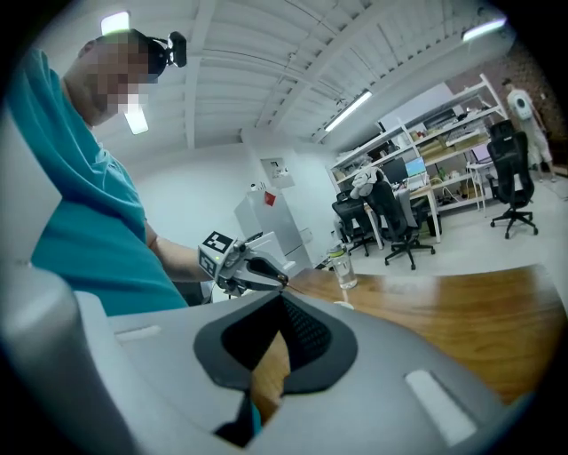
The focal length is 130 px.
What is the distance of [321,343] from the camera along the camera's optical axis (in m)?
0.06

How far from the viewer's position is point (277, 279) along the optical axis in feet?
0.82

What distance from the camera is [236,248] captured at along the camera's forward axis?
0.28 m

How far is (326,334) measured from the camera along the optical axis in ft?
0.18

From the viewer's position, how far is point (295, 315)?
3.29 inches

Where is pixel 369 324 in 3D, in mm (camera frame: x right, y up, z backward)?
(48, -56, -56)

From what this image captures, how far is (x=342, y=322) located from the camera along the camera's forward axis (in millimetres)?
61

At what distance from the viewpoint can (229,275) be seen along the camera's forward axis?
0.832ft

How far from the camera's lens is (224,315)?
65mm

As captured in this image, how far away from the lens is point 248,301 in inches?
3.38
